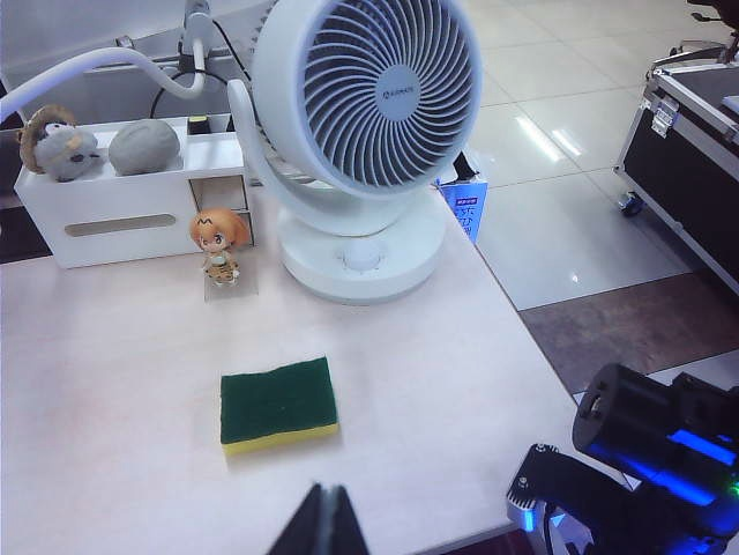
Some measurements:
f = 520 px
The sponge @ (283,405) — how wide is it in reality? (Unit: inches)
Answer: ~2.6 in
